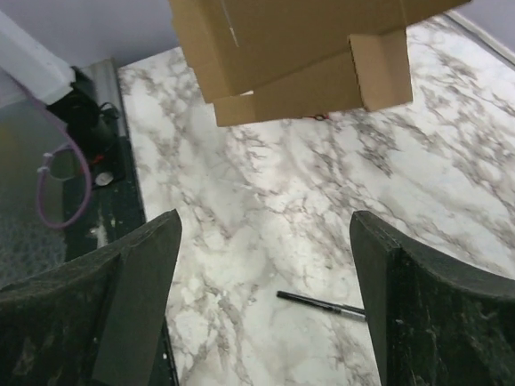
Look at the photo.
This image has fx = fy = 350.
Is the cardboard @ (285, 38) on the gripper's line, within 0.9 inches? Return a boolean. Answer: True
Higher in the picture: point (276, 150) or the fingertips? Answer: Point (276, 150)
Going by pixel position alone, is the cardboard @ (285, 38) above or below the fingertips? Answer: Above
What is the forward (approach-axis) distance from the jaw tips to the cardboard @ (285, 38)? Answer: 5.9 inches
